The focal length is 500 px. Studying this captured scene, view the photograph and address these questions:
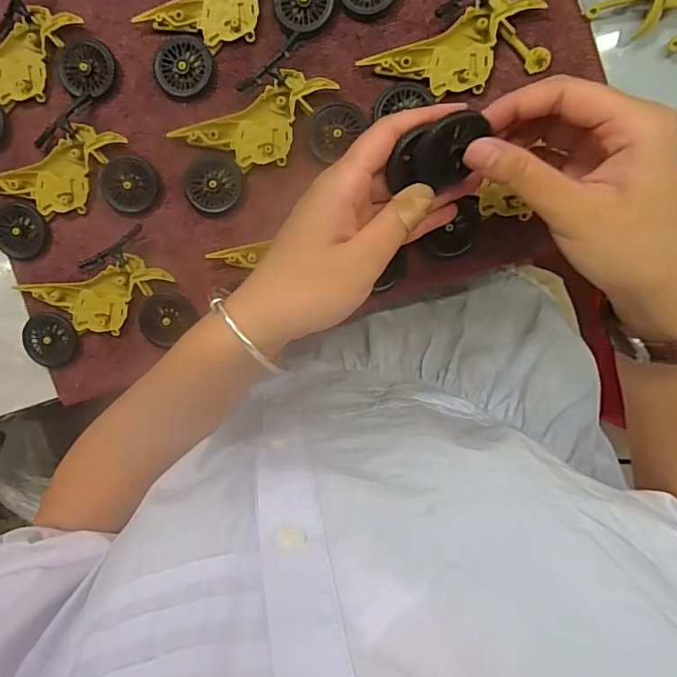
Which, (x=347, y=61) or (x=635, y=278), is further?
(x=347, y=61)

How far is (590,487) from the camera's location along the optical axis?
23.1cm

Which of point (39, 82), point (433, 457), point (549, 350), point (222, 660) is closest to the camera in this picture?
point (222, 660)

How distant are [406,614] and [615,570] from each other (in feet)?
0.235

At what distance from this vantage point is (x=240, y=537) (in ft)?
0.703

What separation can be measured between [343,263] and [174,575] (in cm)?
14.6

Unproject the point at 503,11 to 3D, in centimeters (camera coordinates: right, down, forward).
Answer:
(9.4, -19.3, 29.5)

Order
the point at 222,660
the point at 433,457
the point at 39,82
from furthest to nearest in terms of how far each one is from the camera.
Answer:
the point at 39,82
the point at 433,457
the point at 222,660

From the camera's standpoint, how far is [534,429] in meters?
0.416

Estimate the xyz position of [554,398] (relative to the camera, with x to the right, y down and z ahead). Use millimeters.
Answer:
(163, 43, 441)

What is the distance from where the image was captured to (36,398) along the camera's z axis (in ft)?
1.088

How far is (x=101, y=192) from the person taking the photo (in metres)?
0.302

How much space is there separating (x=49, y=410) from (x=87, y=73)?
305 millimetres

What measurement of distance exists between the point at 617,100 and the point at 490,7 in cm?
11.9

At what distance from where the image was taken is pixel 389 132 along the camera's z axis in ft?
0.759

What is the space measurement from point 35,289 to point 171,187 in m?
0.114

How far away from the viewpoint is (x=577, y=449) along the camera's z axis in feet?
1.390

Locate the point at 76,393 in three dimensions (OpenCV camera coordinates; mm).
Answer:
(-184, 38, 331)

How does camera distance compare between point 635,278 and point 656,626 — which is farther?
point 635,278

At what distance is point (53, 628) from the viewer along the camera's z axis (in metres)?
0.216

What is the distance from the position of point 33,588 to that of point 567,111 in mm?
322

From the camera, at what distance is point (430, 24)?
299mm

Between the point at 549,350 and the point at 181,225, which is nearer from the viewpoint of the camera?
the point at 181,225
